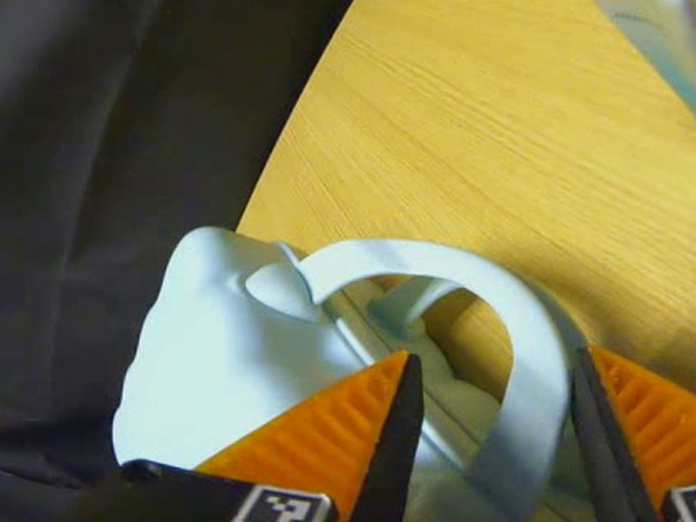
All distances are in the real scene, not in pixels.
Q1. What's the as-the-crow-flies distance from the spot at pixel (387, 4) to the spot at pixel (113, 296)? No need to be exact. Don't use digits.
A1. Nineteen inches.

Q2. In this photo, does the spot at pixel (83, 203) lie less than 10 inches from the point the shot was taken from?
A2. No.

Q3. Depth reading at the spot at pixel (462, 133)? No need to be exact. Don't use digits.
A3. Eleven inches.

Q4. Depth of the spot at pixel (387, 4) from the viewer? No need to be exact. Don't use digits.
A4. Sixteen inches.

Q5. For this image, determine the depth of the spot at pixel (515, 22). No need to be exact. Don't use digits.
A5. Eleven inches.

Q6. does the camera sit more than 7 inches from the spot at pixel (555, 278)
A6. Yes.

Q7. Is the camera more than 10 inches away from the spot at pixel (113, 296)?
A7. Yes.

